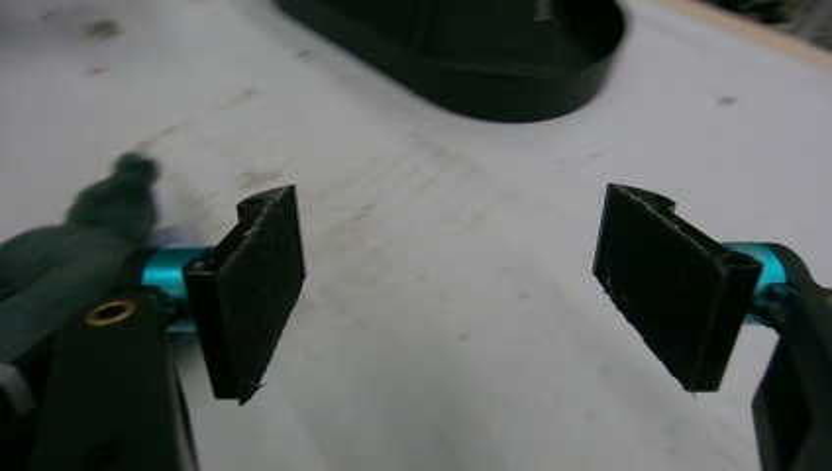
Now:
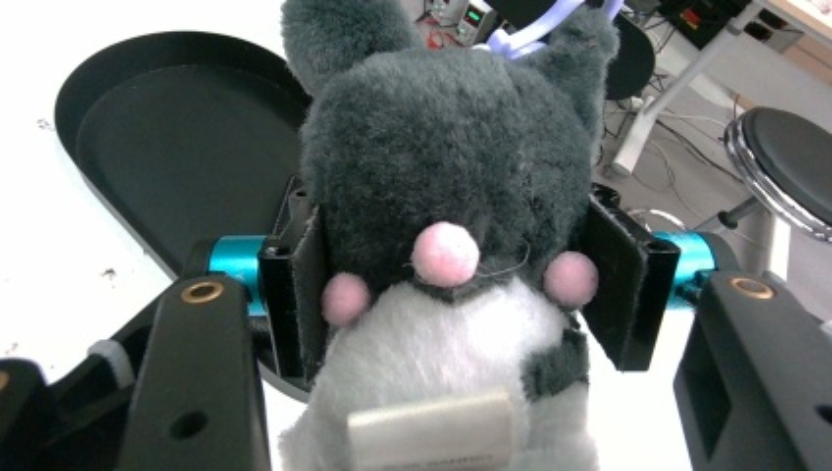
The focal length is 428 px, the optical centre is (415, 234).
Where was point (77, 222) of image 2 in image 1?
[276, 33]
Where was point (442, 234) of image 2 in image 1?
out of view
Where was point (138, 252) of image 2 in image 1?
[321, 43]
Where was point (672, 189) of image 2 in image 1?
out of view
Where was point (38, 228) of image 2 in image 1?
[252, 37]
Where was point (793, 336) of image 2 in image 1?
out of view
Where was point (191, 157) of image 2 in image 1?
out of view
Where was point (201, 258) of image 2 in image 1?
on the gripper
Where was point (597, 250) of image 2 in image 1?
on the gripper
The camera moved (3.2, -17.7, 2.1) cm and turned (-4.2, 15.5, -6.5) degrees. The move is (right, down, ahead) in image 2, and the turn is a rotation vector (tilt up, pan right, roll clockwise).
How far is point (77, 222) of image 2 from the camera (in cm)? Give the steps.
In image 1: (276, 33)
Lens distortion: small
Corrected for the turn = (276, 33) rotated by (4.2, -15.5, 6.5) degrees = (154, -62)
Shift in y = -62 - 222 = -284 px
Pixels from centre = -62 - 234 = -296 px
Depth = (focal length * move down - pixels from centre * move ahead) / shift = (428 * (-17.7) - (-296) * 2.1) / (-284) = (-7575.6 - (-621.6)) / (-284) = -6954 / (-284) = 24.5 cm
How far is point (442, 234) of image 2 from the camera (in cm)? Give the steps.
In image 1: out of view, so can't triangulate
Estimated depth ≈ 8.1 cm
